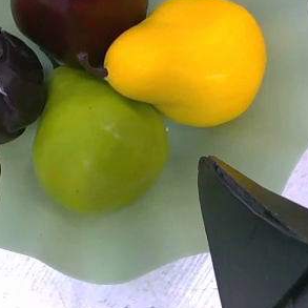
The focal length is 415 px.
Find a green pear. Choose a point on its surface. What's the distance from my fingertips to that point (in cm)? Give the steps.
Where the fingertips would meet: at (96, 164), depth ≈ 14.9 cm
Green pear: at (92, 148), depth ≈ 20.0 cm
Forward = object depth - fingertip depth = 20.0 - 14.9 = 5.1 cm
Right of the fingertips ≈ -0.3 cm
Down from the fingertips ≈ -0.1 cm
Total distance = √(forward² + right² + down²) = √(5.1² + (-0.3)² + (-0.1)²) = 5.1 cm
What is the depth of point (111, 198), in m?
0.21
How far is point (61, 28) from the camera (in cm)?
20.0
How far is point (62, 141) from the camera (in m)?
0.20
